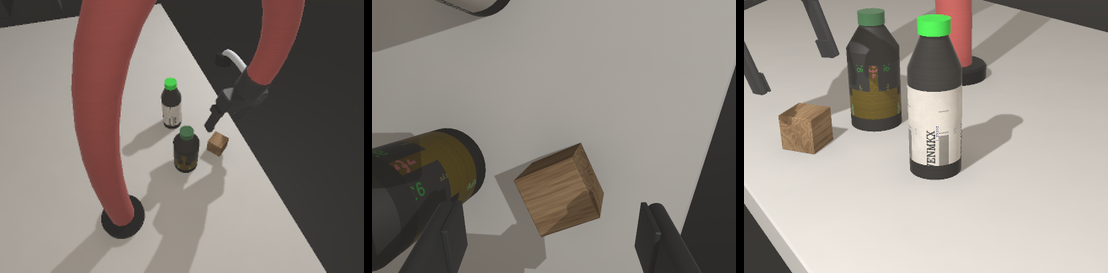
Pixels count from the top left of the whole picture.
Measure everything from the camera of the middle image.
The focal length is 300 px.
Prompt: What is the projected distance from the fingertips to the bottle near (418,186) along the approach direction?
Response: The gripper's remaining advance to be level with the bottle near (418,186) is 2.9 centimeters.

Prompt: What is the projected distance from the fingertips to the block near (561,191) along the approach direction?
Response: The gripper's remaining advance to be level with the block near (561,191) is 4.4 centimeters.

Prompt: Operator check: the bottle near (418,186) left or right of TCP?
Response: In the photo, the bottle near (418,186) is found to the left of the gripper.

